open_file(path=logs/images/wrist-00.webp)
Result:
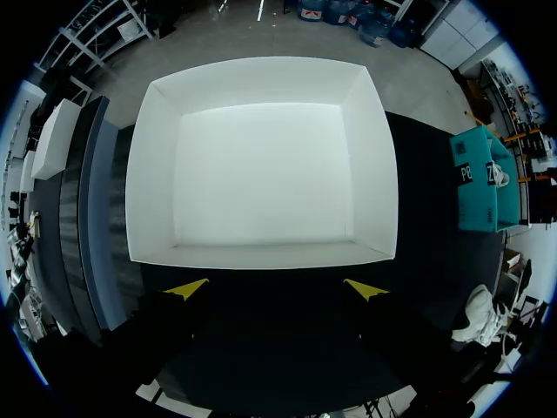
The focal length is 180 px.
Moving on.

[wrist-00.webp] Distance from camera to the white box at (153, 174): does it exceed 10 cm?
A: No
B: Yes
B
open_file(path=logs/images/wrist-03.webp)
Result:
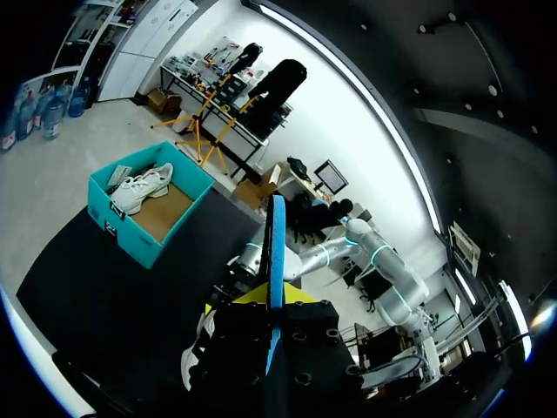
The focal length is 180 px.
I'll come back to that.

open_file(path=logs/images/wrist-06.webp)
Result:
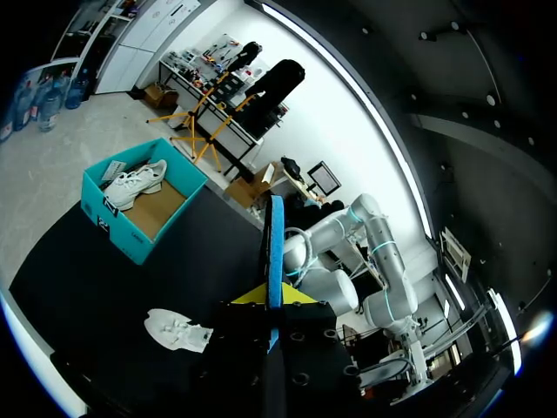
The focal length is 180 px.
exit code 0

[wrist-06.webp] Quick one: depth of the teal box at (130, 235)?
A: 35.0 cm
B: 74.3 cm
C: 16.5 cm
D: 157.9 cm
A
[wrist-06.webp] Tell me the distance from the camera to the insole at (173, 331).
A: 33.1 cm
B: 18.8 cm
A
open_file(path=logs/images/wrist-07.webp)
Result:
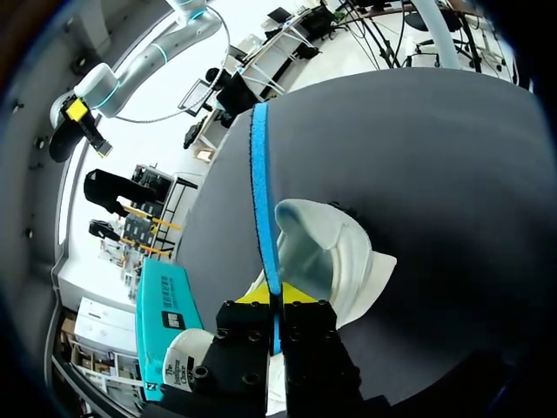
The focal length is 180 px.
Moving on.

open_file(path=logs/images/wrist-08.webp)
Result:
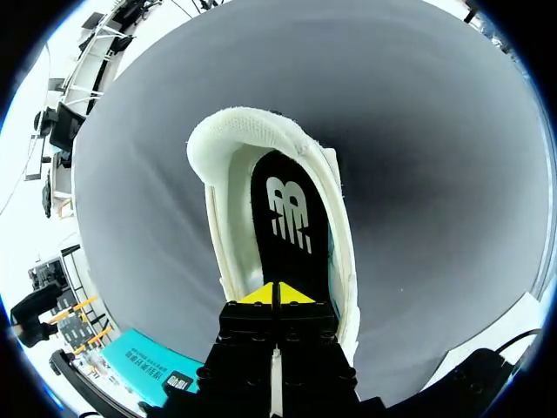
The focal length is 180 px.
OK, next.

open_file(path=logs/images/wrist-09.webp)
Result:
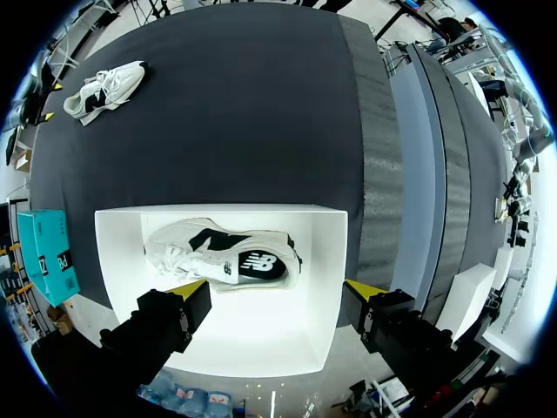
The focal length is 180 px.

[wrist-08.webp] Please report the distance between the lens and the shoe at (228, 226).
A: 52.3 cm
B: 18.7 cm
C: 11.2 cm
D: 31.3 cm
C
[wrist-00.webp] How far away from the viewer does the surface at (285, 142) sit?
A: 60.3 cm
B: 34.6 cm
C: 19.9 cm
B
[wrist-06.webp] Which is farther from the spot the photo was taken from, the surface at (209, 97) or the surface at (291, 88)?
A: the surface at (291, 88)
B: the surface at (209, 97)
B
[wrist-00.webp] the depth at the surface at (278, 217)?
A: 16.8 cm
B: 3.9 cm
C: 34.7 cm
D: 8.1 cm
C
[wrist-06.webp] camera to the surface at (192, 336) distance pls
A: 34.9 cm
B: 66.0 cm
A
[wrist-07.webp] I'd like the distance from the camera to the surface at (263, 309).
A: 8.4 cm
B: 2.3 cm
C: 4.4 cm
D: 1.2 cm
A
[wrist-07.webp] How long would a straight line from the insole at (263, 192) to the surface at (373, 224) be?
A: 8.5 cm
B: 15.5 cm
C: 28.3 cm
B
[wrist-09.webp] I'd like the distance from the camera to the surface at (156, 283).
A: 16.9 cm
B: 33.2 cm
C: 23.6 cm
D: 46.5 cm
B
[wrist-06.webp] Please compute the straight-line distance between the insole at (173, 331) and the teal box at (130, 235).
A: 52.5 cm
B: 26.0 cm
B
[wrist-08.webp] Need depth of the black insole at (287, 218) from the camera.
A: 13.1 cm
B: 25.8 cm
A
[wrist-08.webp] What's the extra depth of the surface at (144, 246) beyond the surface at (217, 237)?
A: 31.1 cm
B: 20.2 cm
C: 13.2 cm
C
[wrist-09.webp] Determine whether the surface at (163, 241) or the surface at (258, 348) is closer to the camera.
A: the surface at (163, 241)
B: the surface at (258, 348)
A
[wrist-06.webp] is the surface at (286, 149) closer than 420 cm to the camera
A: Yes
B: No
A
